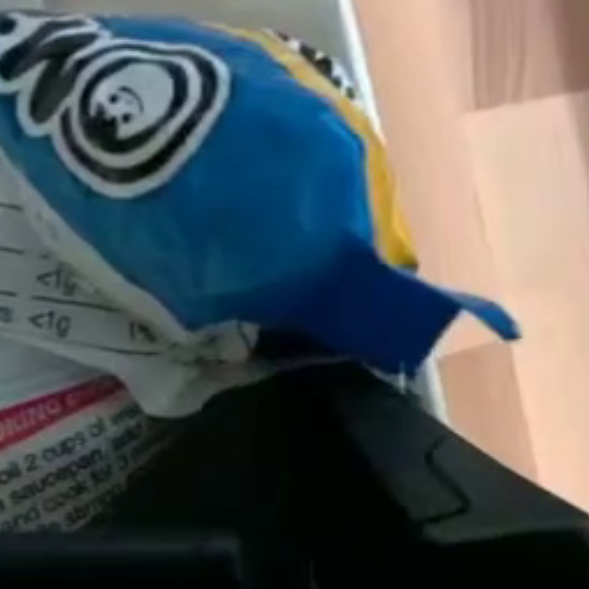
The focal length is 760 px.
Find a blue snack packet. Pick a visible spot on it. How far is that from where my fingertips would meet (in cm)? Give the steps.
Where the fingertips would meet: at (308, 380), depth ≈ 10.9 cm
Blue snack packet: at (188, 149), depth ≈ 8.3 cm
Ahead = object depth − fingertip depth = 8.3 − 10.9 = -2.6 cm
Right of the fingertips ≈ -1.6 cm
Down from the fingertips ≈ -3.0 cm
Total distance = √(ahead² + right² + down²) = √((-2.6)² + (-1.6)² + (-3.0)²) = 4.3 cm
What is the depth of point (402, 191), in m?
0.178
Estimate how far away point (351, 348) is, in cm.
8.7
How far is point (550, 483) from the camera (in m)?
0.187
